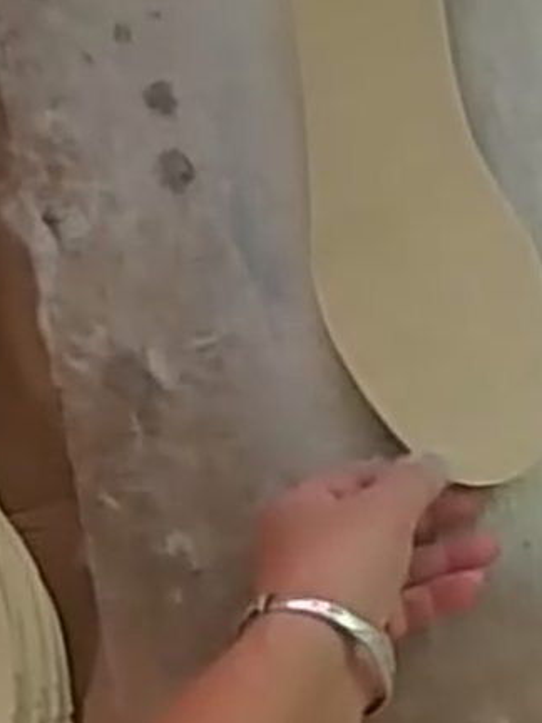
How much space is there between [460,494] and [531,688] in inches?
3.62

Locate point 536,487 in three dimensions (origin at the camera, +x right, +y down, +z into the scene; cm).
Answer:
(11.4, 5.4, 56.8)

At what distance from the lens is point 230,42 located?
0.591 meters

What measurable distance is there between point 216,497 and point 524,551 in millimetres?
135

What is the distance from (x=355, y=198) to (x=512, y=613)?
0.623 ft

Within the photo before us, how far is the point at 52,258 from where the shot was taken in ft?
1.929

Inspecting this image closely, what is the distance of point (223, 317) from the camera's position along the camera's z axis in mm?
584

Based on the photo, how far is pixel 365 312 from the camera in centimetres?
56.6

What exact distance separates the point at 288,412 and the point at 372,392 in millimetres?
40

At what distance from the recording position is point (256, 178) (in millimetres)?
583

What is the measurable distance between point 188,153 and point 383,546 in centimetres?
20.2

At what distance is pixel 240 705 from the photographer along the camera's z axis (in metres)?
0.434

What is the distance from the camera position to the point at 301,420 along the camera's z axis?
578 mm

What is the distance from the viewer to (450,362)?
56.3 centimetres

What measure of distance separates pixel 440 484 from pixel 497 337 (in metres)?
0.072

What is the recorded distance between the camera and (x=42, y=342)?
0.595m

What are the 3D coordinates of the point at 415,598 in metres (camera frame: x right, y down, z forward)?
(0.059, 0.096, 0.537)

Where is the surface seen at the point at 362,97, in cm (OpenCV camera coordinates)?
(3.9, -11.2, 57.9)
